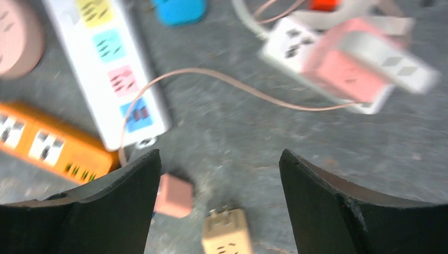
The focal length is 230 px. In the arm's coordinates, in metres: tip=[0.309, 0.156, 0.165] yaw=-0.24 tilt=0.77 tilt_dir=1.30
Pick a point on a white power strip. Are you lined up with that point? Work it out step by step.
White power strip: at (95, 29)
Spot straight below the gripper: (218, 126)
Error right in the image ≈ -0.138 m
Error up in the image ≈ 0.114 m
Image right, in the arm's axes = (cos(yaw), sin(yaw)) = (cos(-0.24), sin(-0.24)) = (0.971, -0.238)
Image up, in the arm's axes = (-sin(yaw), cos(yaw)) = (0.238, 0.971)
Move = error right × image right + error up × image up = -0.138 × (0.971, -0.238) + 0.114 × (0.238, 0.971) = (-0.107, 0.144) m
Target = tip + move = (0.309, 0.156) + (-0.107, 0.144) = (0.202, 0.300) m
Distance to move = √((-0.107)² + 0.144²) = 0.179 m
Lined up (within 0.02 m)? 0.179 ≥ 0.02, so no
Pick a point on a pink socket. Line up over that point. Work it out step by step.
Pink socket: at (173, 206)
Spot straight below the gripper: (218, 126)
Error right in the image ≈ -0.053 m
Error up in the image ≈ -0.089 m
Image right, in the arm's axes = (cos(yaw), sin(yaw)) = (cos(-0.24), sin(-0.24)) = (0.971, -0.238)
Image up, in the arm's axes = (-sin(yaw), cos(yaw)) = (0.238, 0.971)
Move = error right × image right + error up × image up = -0.053 × (0.971, -0.238) + (-0.089) × (0.238, 0.971) = (-0.073, -0.074) m
Target = tip + move = (0.309, 0.156) + (-0.073, -0.074) = (0.236, 0.082) m
Distance to move = √((-0.073)² + (-0.074)²) = 0.104 m
Already lined up (within 0.02 m)? 0.104 ≥ 0.02, so no
